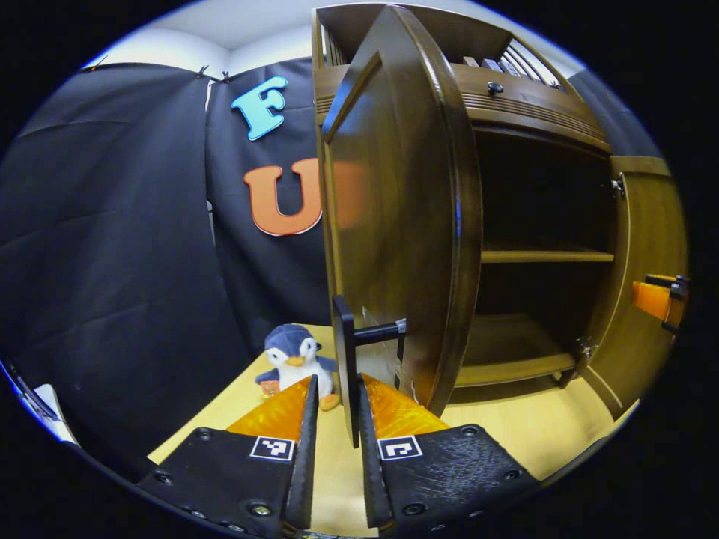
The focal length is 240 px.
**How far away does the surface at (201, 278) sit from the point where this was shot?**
628 mm

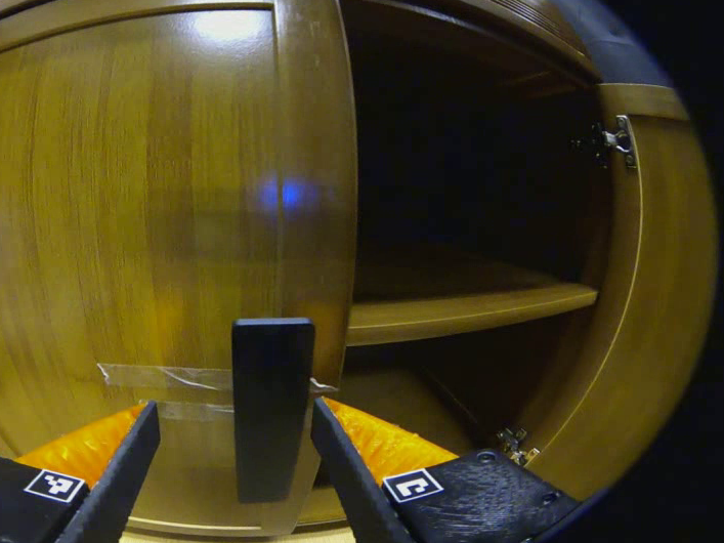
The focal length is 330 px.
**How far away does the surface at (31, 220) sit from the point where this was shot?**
83 mm

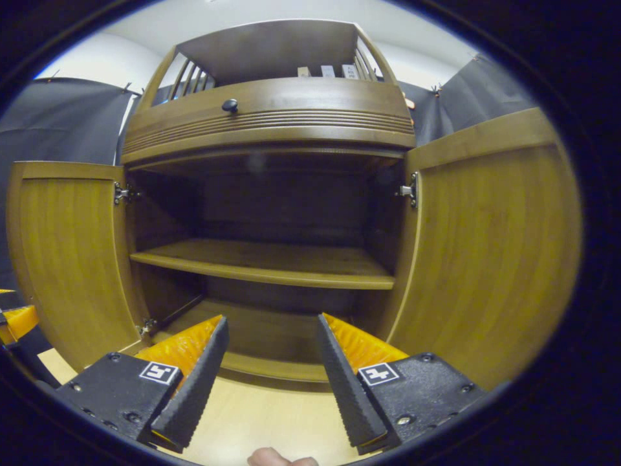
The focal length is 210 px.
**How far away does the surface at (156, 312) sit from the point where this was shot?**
392 mm

